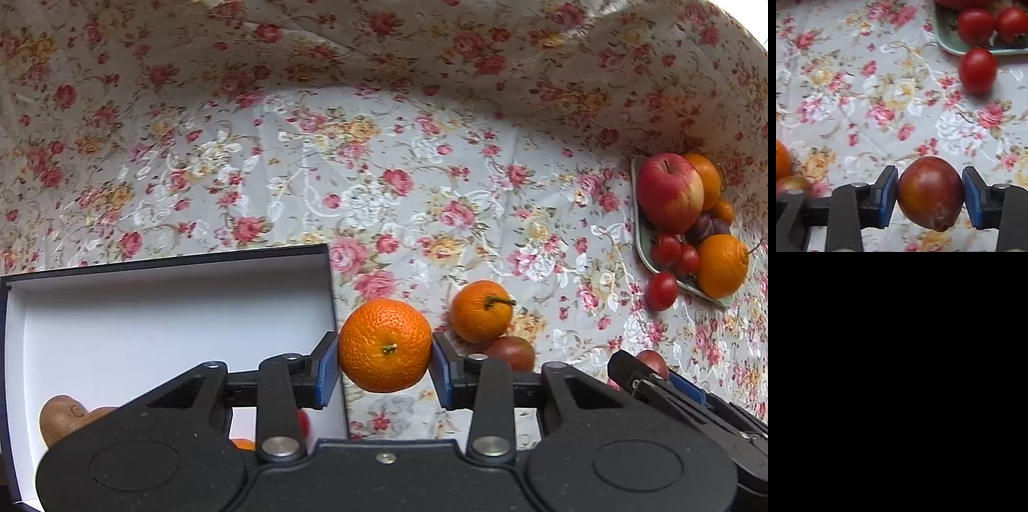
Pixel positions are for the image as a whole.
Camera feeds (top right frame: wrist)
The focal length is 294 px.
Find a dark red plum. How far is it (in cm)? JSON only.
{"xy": [930, 188], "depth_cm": 11.6}
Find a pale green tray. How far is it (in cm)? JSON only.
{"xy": [1025, 42], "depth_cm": 24.0}
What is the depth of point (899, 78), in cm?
24.8
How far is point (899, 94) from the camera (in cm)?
24.0
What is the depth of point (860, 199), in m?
0.10
